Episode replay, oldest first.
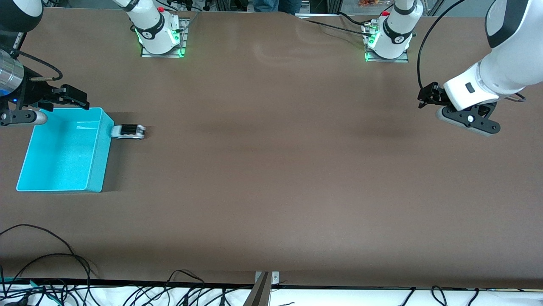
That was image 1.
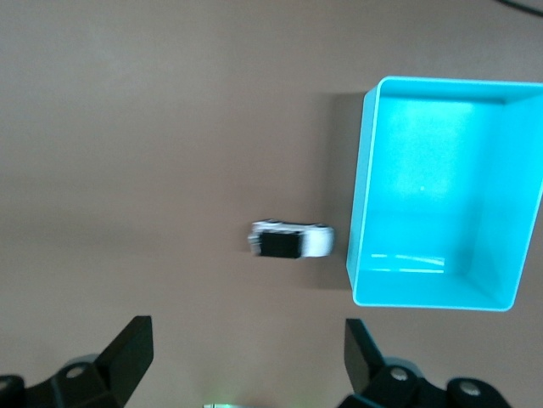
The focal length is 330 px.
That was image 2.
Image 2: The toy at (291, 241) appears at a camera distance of 51.3 centimetres.
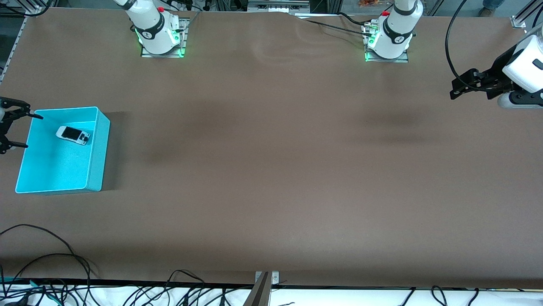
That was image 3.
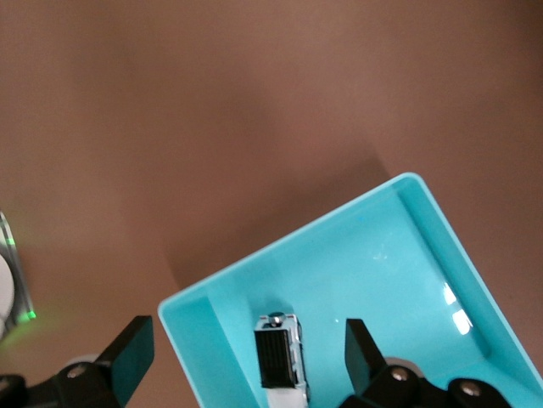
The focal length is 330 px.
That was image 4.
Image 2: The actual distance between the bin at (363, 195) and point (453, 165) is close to 19.0 centimetres.
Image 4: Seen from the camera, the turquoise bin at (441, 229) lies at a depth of 31.0 centimetres.
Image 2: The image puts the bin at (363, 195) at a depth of 45.5 centimetres.
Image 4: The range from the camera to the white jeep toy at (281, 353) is 38.2 centimetres.
